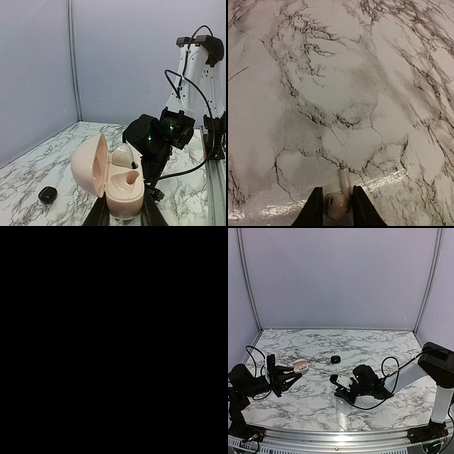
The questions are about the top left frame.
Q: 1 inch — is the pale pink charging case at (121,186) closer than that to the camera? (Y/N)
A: N
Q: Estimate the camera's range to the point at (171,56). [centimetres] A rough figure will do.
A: approximately 70 centimetres
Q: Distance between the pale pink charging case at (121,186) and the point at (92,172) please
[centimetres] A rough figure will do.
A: approximately 2 centimetres
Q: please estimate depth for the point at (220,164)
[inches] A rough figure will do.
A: approximately 17 inches
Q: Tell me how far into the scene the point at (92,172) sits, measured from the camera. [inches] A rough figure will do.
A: approximately 3 inches
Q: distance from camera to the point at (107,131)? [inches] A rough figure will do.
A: approximately 31 inches
